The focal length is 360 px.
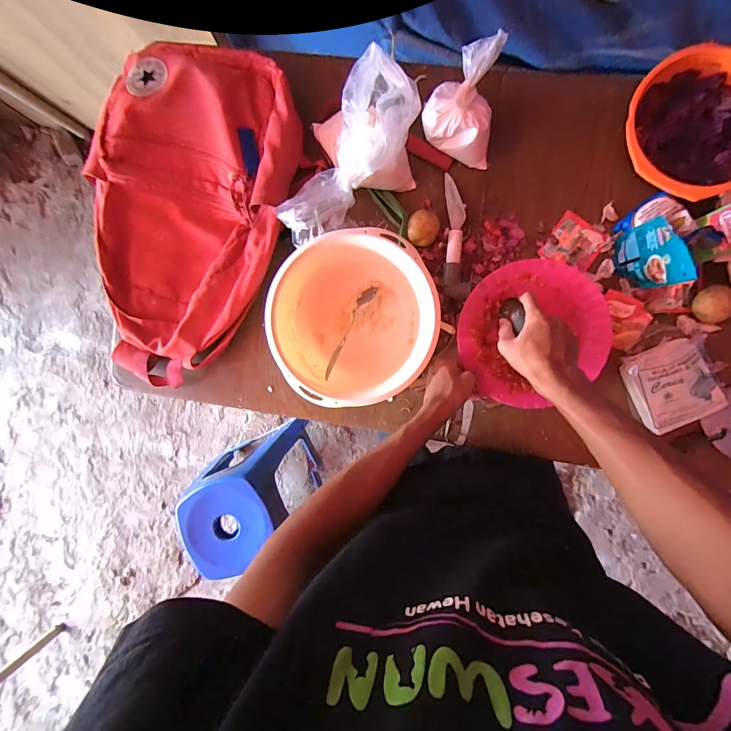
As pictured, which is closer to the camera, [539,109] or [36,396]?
[539,109]

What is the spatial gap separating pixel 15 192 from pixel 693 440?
2.424 metres

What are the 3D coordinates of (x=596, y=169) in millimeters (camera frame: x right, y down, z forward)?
(366, -310, 568)

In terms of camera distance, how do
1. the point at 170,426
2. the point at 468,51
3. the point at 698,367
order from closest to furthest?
the point at 468,51
the point at 698,367
the point at 170,426

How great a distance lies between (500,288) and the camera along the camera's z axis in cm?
55.8

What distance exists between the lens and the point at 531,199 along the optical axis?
1.915ft

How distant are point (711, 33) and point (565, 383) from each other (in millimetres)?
807

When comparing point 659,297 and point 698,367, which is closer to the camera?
point 698,367

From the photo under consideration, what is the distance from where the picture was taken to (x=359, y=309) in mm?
585

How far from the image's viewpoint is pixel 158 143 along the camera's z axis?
1.880 feet

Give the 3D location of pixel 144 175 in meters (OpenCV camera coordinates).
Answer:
(-0.362, -0.312, 0.590)

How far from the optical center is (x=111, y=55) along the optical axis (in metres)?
0.964

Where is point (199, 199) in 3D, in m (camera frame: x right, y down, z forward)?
(-0.280, -0.279, 0.605)

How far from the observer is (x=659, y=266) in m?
0.494

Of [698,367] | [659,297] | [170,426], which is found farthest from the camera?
[170,426]

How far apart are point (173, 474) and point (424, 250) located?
140.1 cm

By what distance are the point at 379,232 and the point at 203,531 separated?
2.851ft

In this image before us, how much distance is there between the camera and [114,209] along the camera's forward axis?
1.970ft

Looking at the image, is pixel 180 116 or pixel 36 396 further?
pixel 36 396

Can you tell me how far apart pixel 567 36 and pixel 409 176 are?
521 millimetres

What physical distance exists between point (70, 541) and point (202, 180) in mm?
1735

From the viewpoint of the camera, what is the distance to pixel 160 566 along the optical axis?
1.466m

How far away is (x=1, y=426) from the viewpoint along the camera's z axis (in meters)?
1.542
